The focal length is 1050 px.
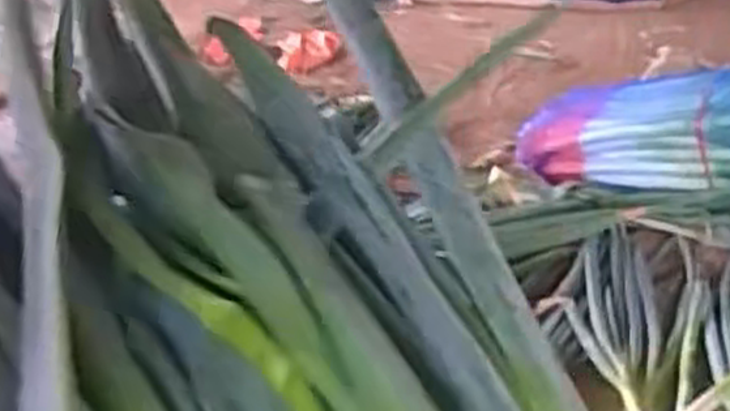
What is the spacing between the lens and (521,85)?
7.448ft

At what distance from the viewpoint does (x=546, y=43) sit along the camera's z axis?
2450 mm

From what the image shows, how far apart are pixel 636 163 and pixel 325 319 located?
1363 mm

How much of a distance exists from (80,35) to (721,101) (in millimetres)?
1265

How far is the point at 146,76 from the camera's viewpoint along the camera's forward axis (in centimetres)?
56.5

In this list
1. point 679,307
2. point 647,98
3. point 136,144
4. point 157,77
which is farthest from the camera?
point 647,98

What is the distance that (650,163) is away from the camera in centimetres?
170.1

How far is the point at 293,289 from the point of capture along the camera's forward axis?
17.54 inches

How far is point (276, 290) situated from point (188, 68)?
172 millimetres

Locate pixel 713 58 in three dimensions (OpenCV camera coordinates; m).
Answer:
(0.797, -0.338, 2.311)

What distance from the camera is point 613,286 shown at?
147.0 cm

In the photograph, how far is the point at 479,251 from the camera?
54.4 cm

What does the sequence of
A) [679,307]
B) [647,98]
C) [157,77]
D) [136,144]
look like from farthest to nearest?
[647,98] → [679,307] → [157,77] → [136,144]

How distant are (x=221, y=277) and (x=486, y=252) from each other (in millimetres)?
149

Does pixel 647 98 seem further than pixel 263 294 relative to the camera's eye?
Yes

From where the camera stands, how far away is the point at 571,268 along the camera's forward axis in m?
1.521

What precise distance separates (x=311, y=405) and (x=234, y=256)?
7.3cm

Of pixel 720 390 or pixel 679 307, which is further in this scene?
pixel 679 307

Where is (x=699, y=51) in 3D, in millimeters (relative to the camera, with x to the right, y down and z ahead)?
(769, -355, 2330)

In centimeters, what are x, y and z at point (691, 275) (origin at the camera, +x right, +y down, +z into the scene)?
(47.2, 10.3, 147.8)

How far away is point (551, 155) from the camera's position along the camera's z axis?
1.788 metres

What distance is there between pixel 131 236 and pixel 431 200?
16.6cm
